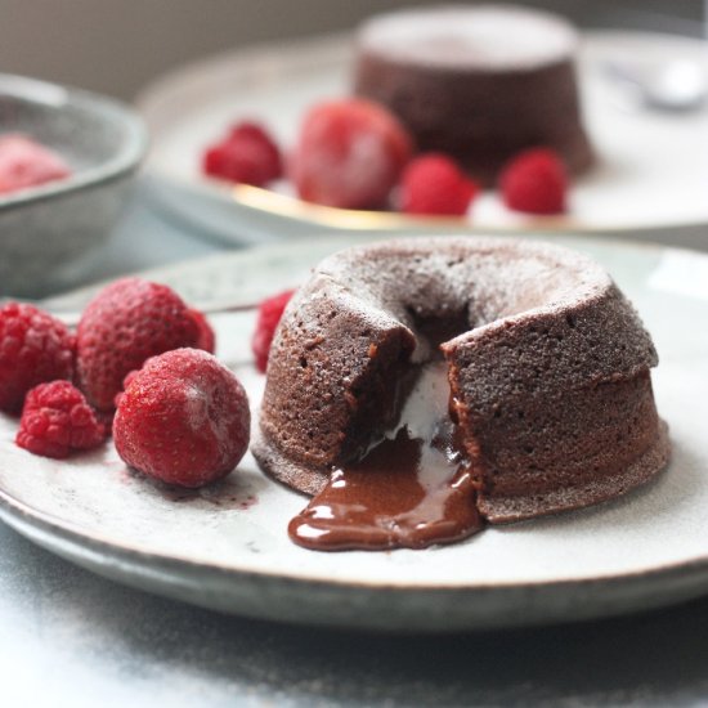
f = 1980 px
Query: How far is the chocolate sauce puddle seen at (397, 493) away from the chocolate lava cake seen at (493, 361)?
Result: 3.0cm
Query: How much distance lies between the point at (237, 308) and the point at (447, 274), point to point?
Result: 6.9cm
Query: What's the depth to the chocolate sauce puddle?
Result: 35.7cm
Query: How far do you reckon the point at (663, 452) is from the point at (21, 376)?
Result: 12.6cm
Query: Camera-to-chocolate lava cake seen at (493, 361) range?
Result: 35.9cm
